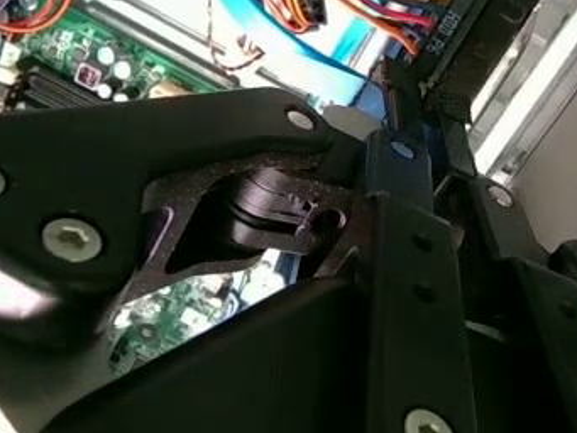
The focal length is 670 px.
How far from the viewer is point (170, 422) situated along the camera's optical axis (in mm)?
66

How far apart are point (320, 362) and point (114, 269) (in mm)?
25

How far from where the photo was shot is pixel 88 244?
0.074 metres

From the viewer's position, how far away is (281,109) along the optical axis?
111 millimetres

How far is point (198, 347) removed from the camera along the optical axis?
0.075 metres

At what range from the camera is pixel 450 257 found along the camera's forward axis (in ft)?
0.298

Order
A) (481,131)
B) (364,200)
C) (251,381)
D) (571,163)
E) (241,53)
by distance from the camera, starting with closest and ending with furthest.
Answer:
(251,381) < (364,200) < (481,131) < (571,163) < (241,53)

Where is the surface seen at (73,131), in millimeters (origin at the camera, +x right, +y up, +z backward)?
(-27, 11, -87)

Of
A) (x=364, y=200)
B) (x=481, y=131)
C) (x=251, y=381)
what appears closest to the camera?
(x=251, y=381)

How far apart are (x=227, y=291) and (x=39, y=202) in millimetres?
303

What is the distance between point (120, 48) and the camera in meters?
0.320

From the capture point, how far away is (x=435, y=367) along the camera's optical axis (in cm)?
7.3

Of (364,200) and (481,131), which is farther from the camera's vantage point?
(481,131)

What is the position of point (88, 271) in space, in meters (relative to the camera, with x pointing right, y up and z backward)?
(-0.020, -0.005, -0.071)

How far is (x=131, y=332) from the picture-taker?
0.404 m

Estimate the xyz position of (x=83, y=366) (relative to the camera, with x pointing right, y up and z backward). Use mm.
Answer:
(-21, -15, -74)

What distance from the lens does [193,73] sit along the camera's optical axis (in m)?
0.323

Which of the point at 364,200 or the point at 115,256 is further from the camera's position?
the point at 364,200

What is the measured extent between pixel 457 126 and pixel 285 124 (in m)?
0.050

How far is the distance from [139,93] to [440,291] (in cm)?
26.7

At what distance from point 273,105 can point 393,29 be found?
0.188ft

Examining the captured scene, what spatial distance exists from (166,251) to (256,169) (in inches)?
0.71

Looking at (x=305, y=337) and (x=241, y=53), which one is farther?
(x=241, y=53)
